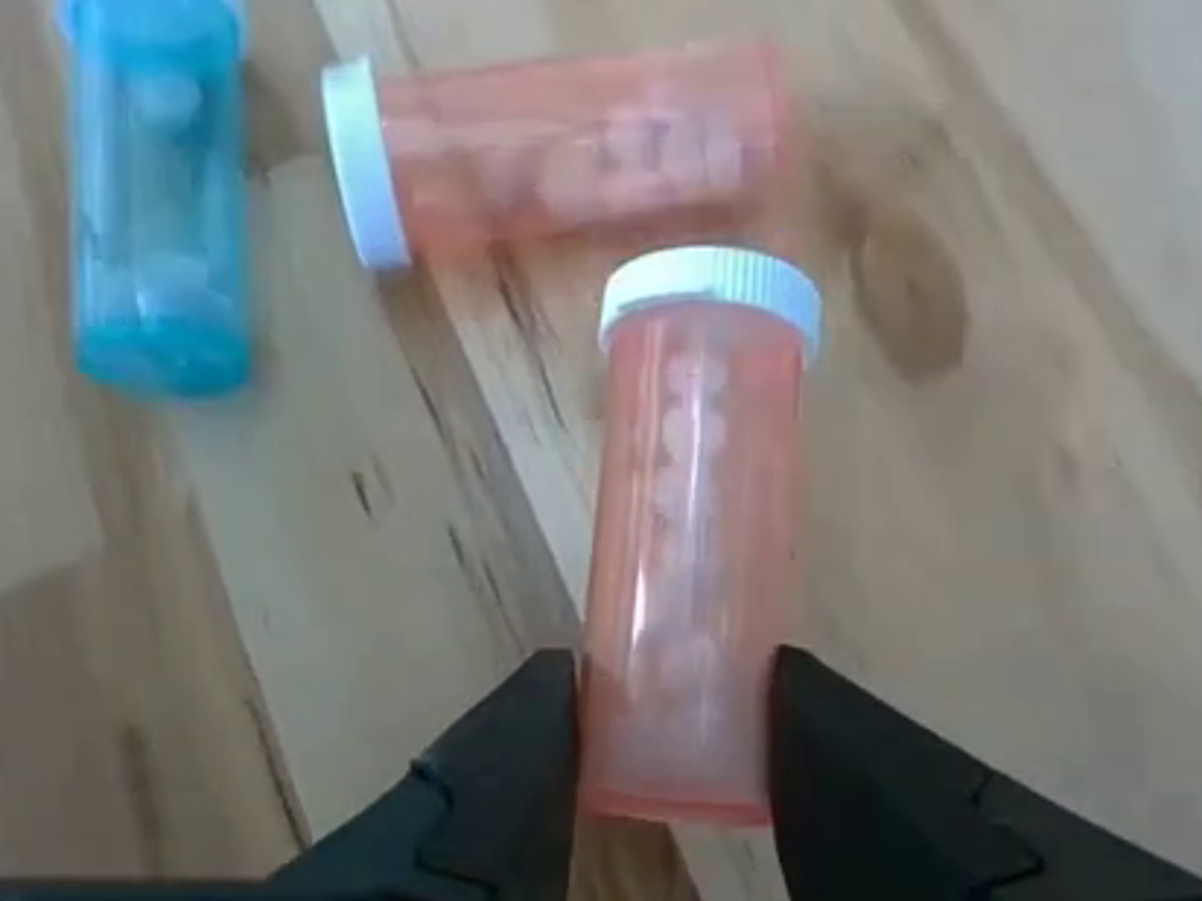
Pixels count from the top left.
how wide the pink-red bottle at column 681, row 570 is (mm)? 23
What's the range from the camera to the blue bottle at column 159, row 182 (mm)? 134
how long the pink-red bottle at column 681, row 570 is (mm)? 66
